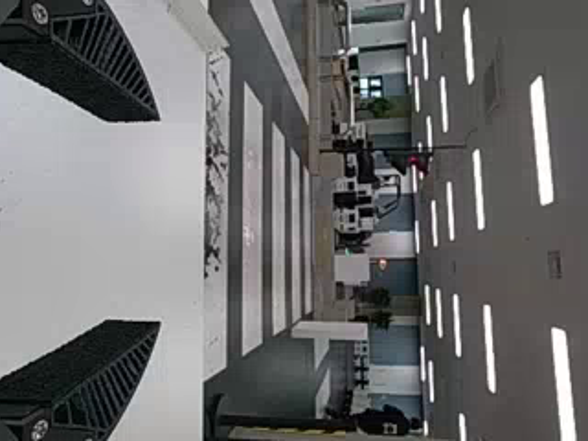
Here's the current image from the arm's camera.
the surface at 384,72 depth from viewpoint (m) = 11.5
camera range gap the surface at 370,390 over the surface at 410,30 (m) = 2.2
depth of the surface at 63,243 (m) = 0.4
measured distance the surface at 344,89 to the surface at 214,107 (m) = 7.9
